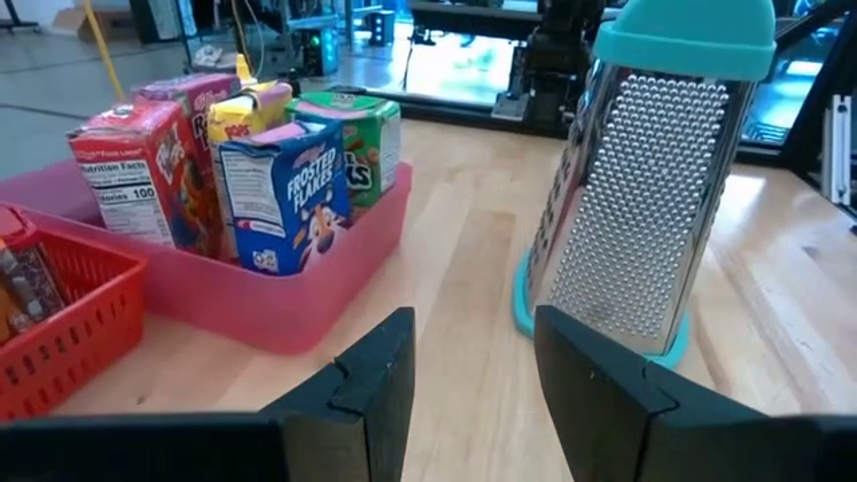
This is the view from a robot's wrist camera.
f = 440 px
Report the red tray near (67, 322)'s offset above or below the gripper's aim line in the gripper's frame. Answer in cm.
5 cm down.
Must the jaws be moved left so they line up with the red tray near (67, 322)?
Yep.
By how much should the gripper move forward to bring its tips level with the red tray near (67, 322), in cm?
9 cm.
